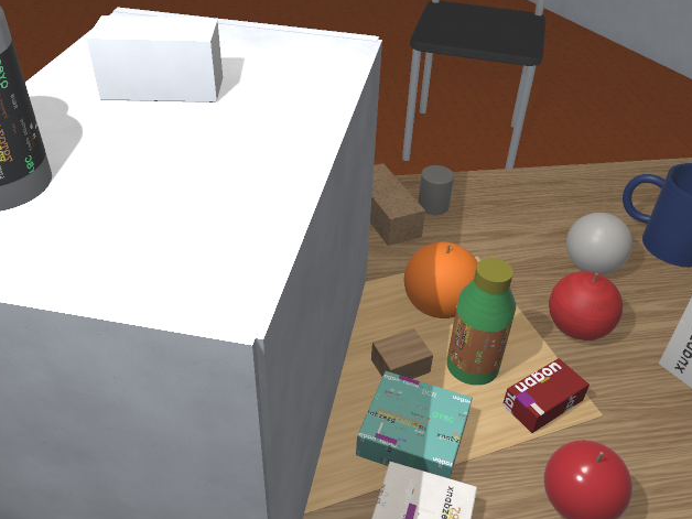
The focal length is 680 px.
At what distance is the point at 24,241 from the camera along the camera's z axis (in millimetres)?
343

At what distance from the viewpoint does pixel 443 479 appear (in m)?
0.511

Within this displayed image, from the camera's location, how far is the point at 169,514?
1.344 ft

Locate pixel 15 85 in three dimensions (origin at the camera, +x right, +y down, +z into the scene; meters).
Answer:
(-0.164, -0.087, 0.339)

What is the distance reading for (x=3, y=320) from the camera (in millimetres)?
317

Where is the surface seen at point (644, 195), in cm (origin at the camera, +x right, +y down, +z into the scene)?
(37.7, -8.1, 85.4)

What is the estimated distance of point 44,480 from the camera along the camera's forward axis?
16.28 inches

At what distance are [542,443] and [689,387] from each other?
162mm

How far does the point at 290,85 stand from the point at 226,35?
100 mm

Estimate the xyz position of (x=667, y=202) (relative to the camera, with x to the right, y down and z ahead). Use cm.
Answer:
(34.6, -6.2, 72.8)

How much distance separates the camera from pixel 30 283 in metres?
0.320

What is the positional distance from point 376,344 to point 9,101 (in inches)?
14.68

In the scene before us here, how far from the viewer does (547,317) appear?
2.241ft

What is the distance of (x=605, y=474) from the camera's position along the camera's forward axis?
0.484 meters

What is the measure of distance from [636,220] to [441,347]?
0.333 m

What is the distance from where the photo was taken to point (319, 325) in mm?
447
